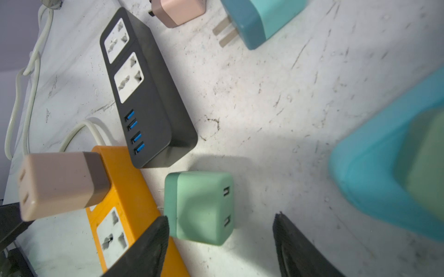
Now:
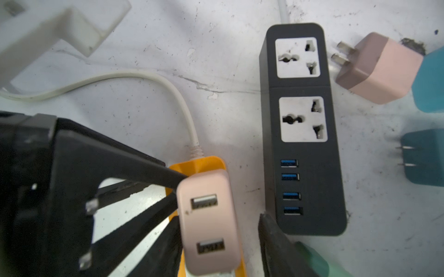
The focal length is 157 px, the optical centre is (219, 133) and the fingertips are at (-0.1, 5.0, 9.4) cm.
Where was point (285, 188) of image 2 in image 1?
[132, 135]
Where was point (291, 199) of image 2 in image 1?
[138, 139]
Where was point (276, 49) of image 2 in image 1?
[105, 47]
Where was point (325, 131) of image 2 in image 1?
[141, 73]
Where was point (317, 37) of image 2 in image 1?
[122, 16]
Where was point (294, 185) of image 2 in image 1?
[135, 127]
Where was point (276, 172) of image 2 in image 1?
[124, 128]
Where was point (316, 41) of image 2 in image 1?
[122, 19]
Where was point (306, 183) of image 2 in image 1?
[140, 120]
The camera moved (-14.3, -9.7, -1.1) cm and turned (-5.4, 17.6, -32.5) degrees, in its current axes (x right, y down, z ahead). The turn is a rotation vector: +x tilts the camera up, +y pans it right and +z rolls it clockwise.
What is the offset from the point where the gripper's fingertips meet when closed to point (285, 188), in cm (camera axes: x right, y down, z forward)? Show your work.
Match in image 1: (132, 135)
Lens distortion: small
With the camera's turn undone = (132, 135) rotated by (5.4, -17.6, 32.5) degrees = (76, 43)
Disparity in x = 76 - 285 = -209 px
Pixels from centre = 76 - 219 = -143 px
Depth = (focal length * move right - pixels from centre * move ahead) / disparity = (157 * (-14.3) - (-143) * (-1.1)) / (-209) = (-2245.1 - 157.3) / (-209) = -2402.4 / (-209) = 11.5 cm
Right of the camera ~ 4.9 cm
Down from the camera ~ 3.8 cm
From the fingertips = (right, down, depth) - fingertips = (4.9, 3.8, 11.5) - (-0.1, 5.0, 9.4) = (5.0, -1.2, 2.1) cm
Between the fingers? no
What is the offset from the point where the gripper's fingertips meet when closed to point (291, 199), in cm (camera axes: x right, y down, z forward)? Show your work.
Match in image 1: (138, 139)
Lens distortion: small
With the camera's turn undone = (138, 139) rotated by (5.4, -17.6, 32.5) degrees = (81, 52)
Disparity in x = 81 - 291 = -210 px
Pixels from centre = 81 - 219 = -138 px
Depth = (focal length * move right - pixels from centre * move ahead) / disparity = (157 * (-14.3) - (-138) * (-1.1)) / (-210) = (-2245.1 - 151.8) / (-210) = -2396.9 / (-210) = 11.4 cm
Right of the camera ~ 5.3 cm
Down from the camera ~ 4.5 cm
From the fingertips = (right, down, depth) - fingertips = (5.3, 4.5, 11.4) - (-0.1, 5.0, 9.4) = (5.4, -0.5, 2.0) cm
Between the fingers? no
